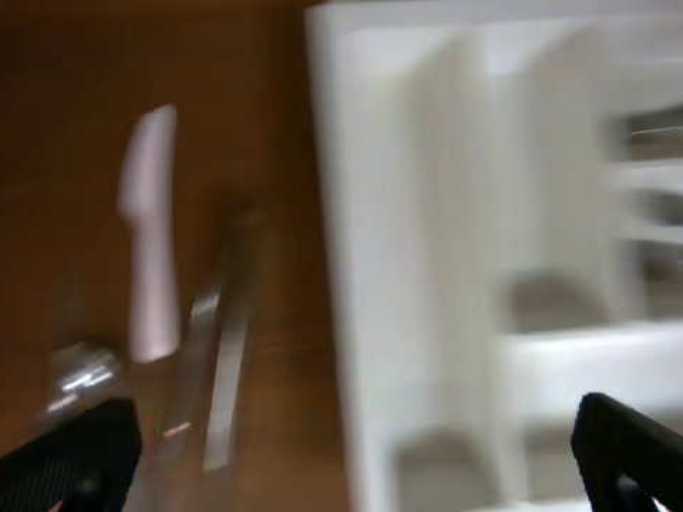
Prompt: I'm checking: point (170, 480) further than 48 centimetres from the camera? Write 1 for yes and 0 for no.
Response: 0

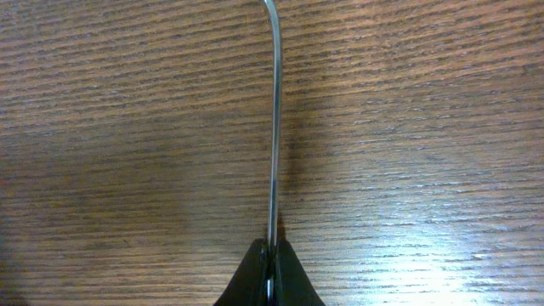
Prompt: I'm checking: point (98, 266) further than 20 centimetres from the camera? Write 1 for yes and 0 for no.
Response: 0

